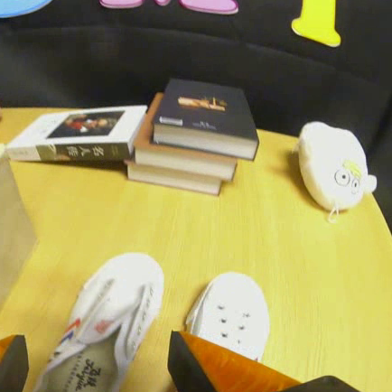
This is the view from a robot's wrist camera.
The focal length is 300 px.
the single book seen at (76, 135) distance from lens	503 mm
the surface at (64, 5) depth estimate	579 mm
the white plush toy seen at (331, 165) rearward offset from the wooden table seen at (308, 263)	80 mm
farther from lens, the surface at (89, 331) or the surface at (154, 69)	The surface at (154, 69)
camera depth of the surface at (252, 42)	681 mm
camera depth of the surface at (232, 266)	389 mm
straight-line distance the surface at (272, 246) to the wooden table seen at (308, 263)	65 mm
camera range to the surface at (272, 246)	432 mm
